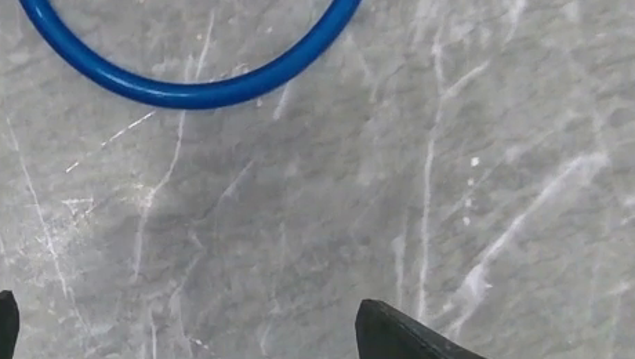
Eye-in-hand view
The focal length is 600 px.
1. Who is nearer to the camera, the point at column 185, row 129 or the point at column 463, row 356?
point at column 463, row 356
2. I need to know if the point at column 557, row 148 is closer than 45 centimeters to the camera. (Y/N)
Y
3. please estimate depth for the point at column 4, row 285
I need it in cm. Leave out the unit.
26.3
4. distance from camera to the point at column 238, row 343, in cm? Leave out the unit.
28.9
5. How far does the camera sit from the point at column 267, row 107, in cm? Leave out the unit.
29.4
